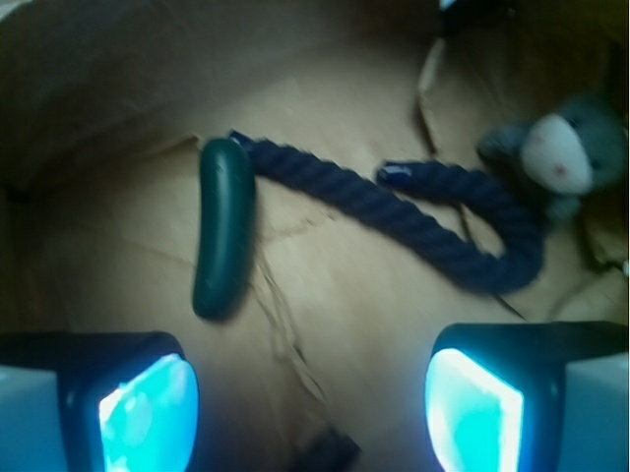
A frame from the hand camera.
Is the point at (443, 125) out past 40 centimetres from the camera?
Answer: No.
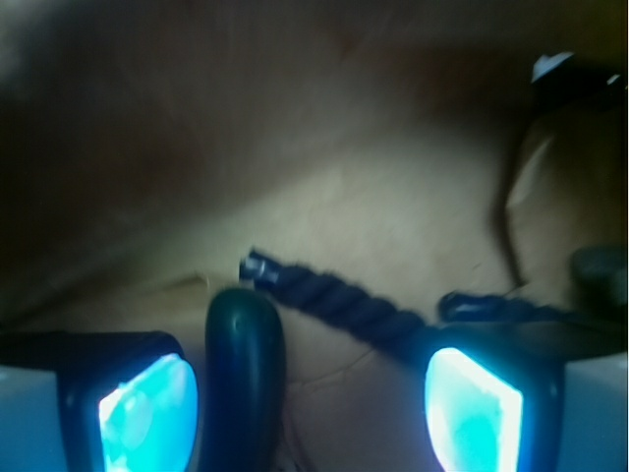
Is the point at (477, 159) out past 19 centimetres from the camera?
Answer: No.
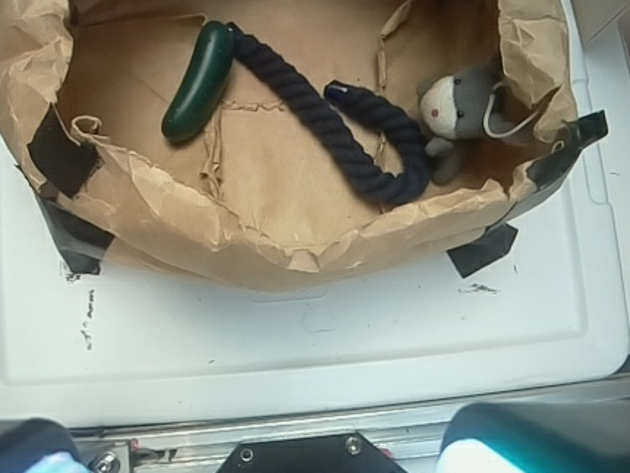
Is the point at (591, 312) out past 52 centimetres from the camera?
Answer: No.
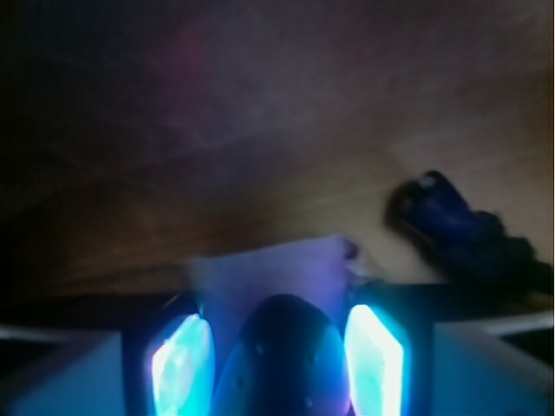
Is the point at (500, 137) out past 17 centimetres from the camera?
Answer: No.
